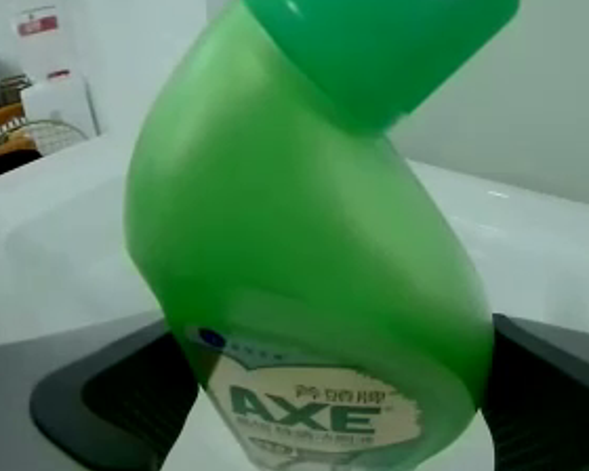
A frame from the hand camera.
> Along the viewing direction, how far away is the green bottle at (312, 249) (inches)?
Maybe 2.4 inches.
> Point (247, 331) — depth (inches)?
The depth is 2.9 inches.
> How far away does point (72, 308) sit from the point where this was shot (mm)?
I'd say 473 millimetres.
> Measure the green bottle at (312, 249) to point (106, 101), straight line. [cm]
Just about 141.9 centimetres.
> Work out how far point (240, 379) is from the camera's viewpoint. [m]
That's 0.087 metres.
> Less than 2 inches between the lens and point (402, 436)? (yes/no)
No
